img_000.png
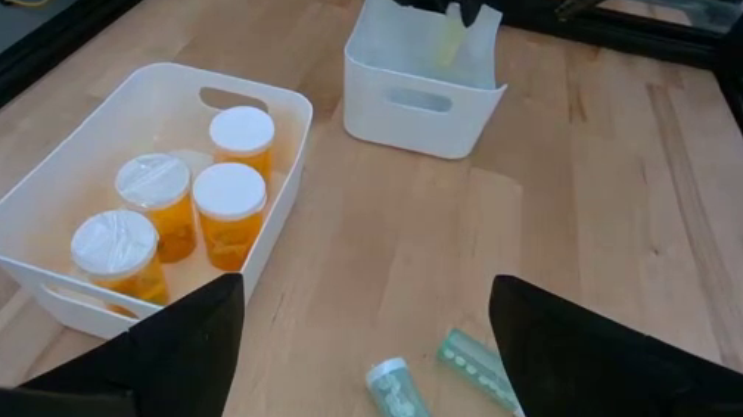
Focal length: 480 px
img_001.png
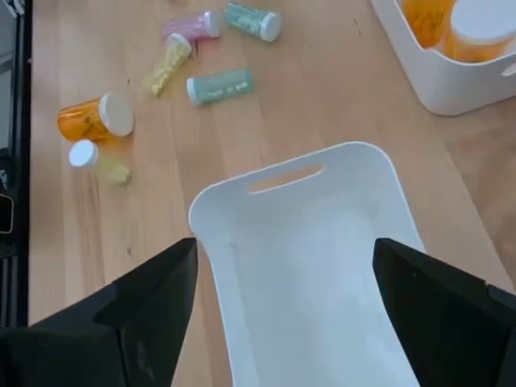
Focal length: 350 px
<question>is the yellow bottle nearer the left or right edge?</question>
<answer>right</answer>
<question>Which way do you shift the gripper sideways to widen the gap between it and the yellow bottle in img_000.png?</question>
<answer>right</answer>
